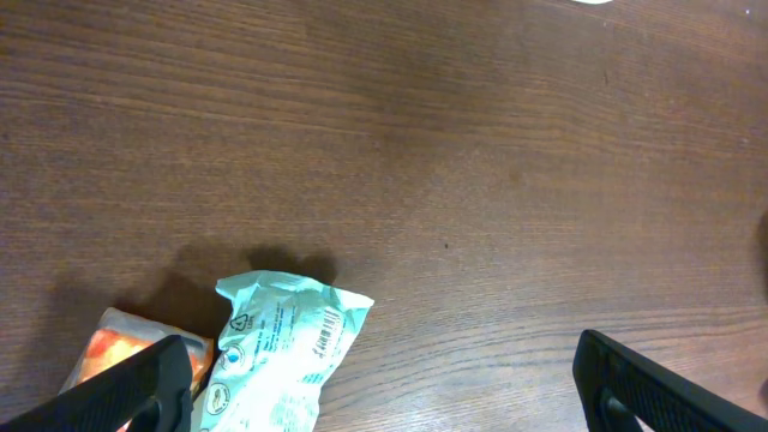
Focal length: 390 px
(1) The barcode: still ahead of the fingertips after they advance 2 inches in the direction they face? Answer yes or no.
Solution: yes
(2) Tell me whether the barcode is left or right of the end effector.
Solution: left
